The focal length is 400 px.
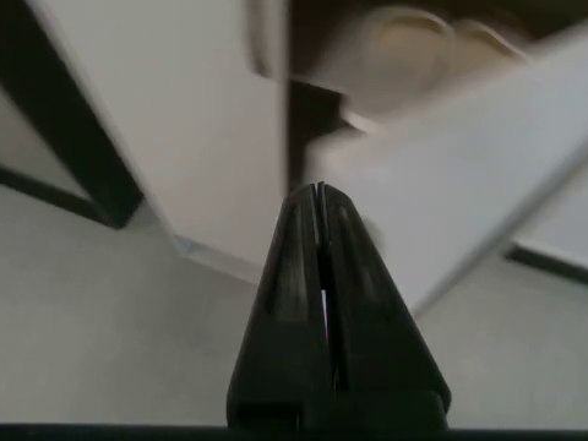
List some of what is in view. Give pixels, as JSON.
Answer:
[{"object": "open door", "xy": [486, 159]}]

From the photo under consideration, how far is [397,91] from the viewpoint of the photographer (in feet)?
1.357

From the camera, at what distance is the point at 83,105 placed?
779 millimetres

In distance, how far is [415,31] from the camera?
1.428 ft

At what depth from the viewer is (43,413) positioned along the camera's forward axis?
808 millimetres

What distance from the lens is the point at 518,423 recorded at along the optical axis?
0.760m

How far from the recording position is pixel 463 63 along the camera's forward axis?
1.378ft

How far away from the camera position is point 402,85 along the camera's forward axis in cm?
41.6

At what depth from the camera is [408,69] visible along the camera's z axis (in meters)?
0.422
